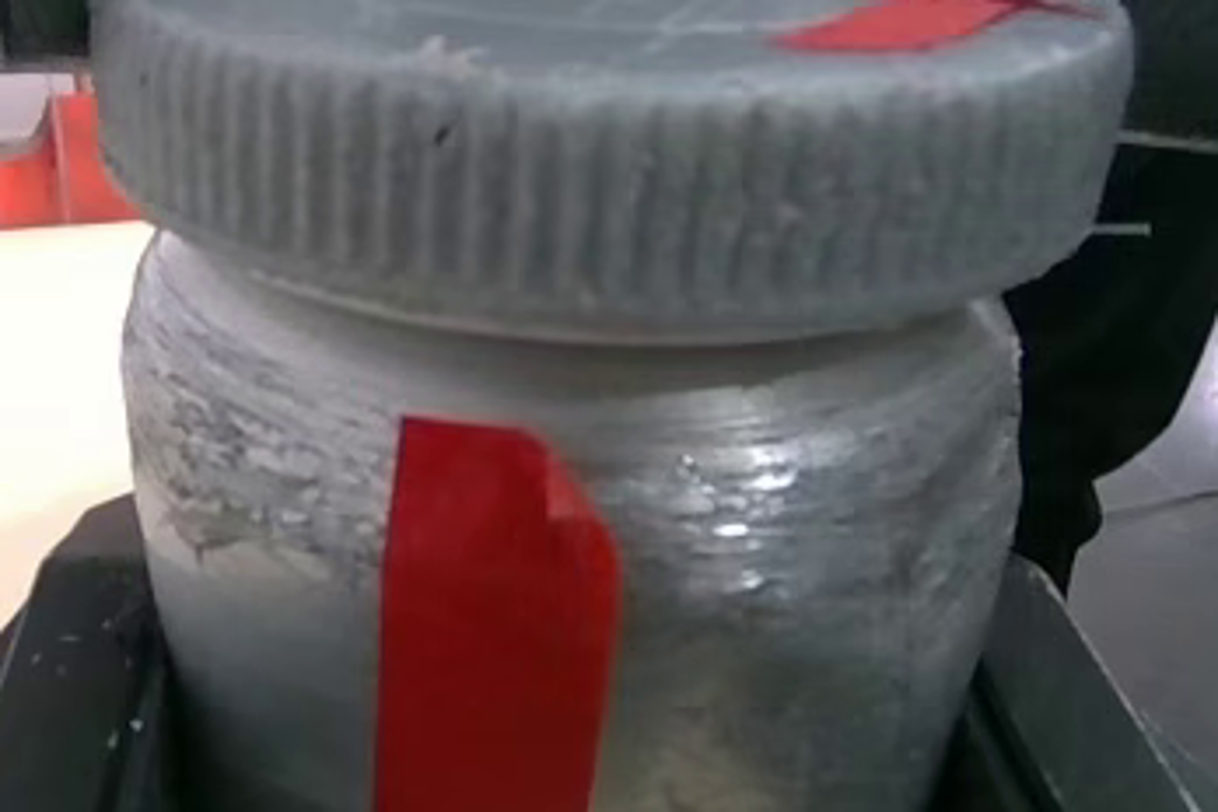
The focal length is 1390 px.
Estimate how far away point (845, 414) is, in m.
0.059
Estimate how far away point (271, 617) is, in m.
0.064
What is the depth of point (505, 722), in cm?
6.1
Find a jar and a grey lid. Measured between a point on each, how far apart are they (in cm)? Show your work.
Jar: at (729, 225), depth ≈ 5.3 cm
Grey lid: at (519, 110), depth ≈ 5.2 cm
Difference across the image ≈ 0.9 cm
Depth difference = 5.3 - 5.2 = 0.1 cm
Distance = √(difference across the image² + depth difference²) = √(0.9² + 0.1²) = 0.9 cm
